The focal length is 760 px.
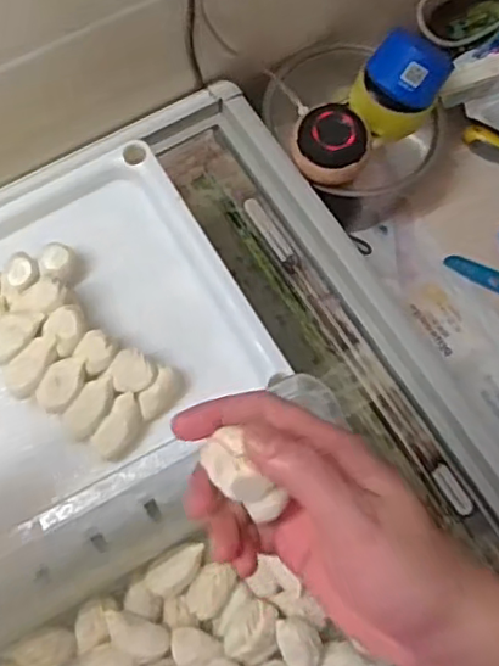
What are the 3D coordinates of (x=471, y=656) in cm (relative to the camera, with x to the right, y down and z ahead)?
(9.5, 13.6, 36.3)

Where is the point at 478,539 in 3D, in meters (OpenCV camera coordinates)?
(0.187, 0.164, 0.677)

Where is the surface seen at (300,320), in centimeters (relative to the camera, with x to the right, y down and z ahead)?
(4.7, -1.5, 73.8)

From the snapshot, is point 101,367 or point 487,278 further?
point 487,278

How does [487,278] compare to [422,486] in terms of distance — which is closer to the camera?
[422,486]

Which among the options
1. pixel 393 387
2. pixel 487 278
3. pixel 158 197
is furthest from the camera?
pixel 487 278

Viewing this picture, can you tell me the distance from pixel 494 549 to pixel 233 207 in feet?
1.24

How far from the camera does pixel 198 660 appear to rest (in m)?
0.60

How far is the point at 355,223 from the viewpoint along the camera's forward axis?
0.92 m

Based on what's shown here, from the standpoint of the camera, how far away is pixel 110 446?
587mm

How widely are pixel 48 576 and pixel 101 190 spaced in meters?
0.30

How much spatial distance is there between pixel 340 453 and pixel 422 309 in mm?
497

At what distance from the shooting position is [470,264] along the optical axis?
34.80 inches

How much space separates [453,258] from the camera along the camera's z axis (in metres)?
0.88

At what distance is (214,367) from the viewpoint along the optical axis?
2.056ft

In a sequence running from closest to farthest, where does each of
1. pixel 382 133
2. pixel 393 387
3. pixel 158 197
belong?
1. pixel 158 197
2. pixel 393 387
3. pixel 382 133

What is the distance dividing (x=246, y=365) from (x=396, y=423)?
0.17 m

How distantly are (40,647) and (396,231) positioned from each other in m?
0.56

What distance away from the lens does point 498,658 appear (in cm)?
36.3

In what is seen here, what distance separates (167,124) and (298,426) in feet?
1.55

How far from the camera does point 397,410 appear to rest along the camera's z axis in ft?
2.33

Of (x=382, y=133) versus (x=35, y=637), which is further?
(x=382, y=133)

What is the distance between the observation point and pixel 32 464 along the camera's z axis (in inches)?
23.73
